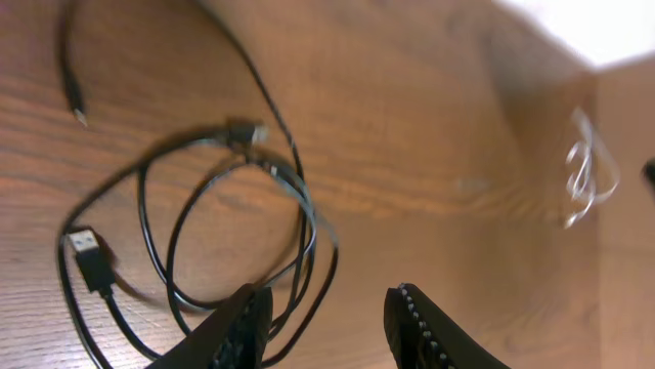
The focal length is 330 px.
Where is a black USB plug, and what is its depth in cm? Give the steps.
Position in the image: (92, 260)
Endpoints: (79, 230), (106, 295)
Size in the image = √((106 − 79)² + (295 − 230)²) = 70 px
Real size ≈ 4.6 cm
Depth = focal length × real size ÷ size in the image = 330 × 4.6 ÷ 70 = 21.7 cm
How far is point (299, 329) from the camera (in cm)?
30.6
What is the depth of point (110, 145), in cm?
22.7
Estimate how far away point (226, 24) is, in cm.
27.6
